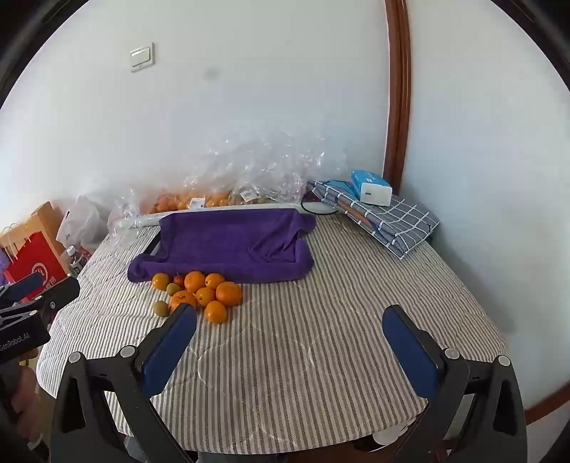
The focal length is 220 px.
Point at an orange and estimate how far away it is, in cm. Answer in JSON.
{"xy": [228, 293], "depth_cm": 32.5}
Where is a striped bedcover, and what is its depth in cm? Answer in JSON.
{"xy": [301, 368], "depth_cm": 25.0}
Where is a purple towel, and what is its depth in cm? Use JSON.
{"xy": [244, 245], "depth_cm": 45.7}
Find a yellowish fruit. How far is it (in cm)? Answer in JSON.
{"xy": [161, 280], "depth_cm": 34.7}
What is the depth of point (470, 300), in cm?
30.7
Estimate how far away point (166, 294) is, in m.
0.352
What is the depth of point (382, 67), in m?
0.495
